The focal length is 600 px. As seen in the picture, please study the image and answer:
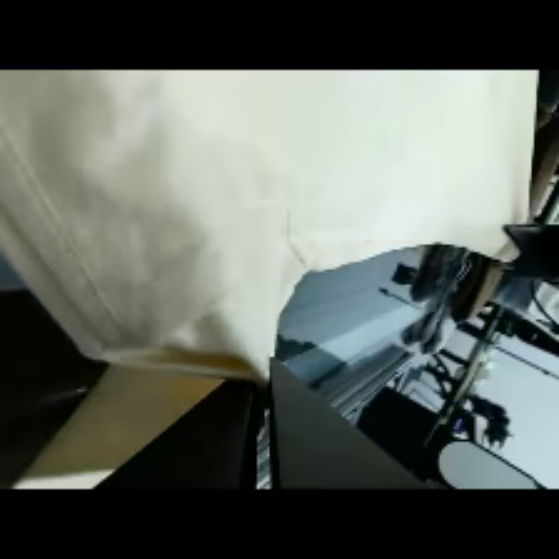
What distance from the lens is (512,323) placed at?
7.860 feet

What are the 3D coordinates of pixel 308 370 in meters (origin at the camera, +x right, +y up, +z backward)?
(0.037, -0.064, -0.470)

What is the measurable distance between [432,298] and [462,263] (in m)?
0.088

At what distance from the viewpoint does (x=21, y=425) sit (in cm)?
19.7

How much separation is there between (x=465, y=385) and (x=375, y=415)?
2.236 meters

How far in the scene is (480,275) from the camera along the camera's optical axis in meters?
0.858

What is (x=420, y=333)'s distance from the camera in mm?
853

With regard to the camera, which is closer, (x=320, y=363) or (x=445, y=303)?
(x=320, y=363)

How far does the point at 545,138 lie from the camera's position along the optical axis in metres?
0.786

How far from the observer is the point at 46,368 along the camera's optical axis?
7.66 inches

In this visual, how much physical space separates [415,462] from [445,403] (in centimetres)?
218.8

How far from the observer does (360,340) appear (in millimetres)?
575

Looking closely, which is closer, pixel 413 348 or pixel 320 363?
pixel 320 363

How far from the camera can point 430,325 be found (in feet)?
2.902

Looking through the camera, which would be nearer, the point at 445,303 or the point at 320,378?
the point at 320,378

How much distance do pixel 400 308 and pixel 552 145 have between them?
334 mm

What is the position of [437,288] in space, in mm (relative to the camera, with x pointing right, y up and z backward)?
(238, 1, -803)

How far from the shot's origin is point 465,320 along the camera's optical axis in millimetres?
903

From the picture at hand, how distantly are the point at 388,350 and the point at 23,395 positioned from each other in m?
0.568

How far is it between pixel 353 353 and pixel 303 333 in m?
0.161

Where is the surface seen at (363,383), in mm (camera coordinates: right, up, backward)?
(112, -103, -655)
